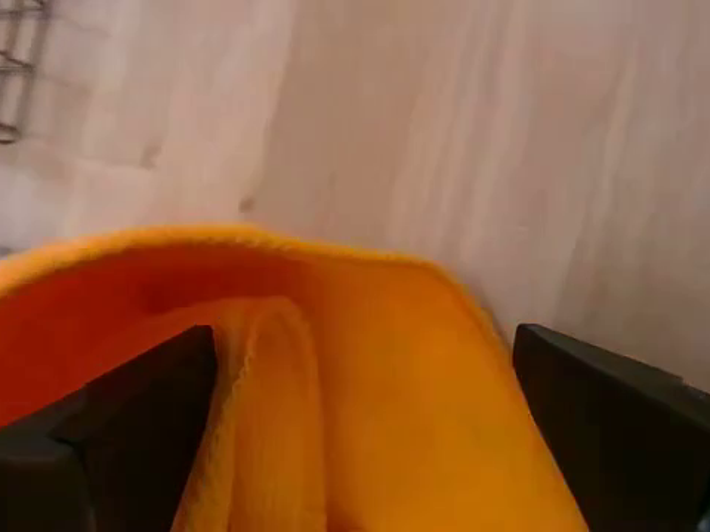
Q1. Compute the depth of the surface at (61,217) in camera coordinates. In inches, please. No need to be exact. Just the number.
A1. 8

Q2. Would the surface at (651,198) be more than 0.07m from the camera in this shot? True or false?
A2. true

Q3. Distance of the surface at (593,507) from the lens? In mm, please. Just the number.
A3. 84

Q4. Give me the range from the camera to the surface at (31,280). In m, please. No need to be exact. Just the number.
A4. 0.08

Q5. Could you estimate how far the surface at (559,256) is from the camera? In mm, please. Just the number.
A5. 120

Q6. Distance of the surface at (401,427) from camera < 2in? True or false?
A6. false

